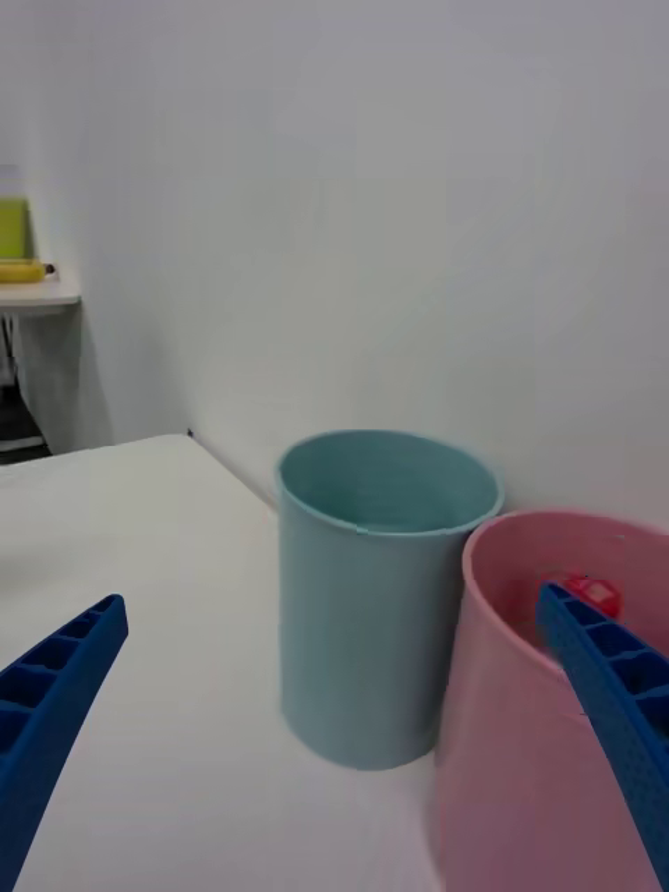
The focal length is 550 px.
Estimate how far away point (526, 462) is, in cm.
42.4
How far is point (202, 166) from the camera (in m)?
0.753
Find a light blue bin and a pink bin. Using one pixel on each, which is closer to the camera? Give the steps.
Light blue bin: at (368, 612), depth ≈ 35.5 cm
Pink bin: at (514, 753), depth ≈ 27.2 cm
Compare the depths: 27.2 < 35.5
Answer: pink bin
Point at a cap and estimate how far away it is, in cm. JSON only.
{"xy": [595, 591], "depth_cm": 31.3}
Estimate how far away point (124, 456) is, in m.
0.883
